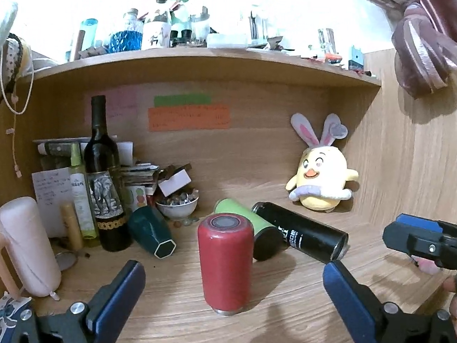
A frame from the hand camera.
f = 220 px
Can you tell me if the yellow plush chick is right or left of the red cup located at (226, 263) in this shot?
right
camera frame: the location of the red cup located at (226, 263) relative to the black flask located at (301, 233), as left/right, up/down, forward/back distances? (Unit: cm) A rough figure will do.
left 13 cm, down 1 cm, back 16 cm
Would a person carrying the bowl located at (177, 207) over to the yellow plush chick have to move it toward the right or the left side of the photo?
right
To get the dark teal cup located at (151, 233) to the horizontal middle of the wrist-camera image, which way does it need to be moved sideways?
right
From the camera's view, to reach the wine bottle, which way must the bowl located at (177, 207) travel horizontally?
left
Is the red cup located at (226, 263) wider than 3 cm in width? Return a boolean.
true
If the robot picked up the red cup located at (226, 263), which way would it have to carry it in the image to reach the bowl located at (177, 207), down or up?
up
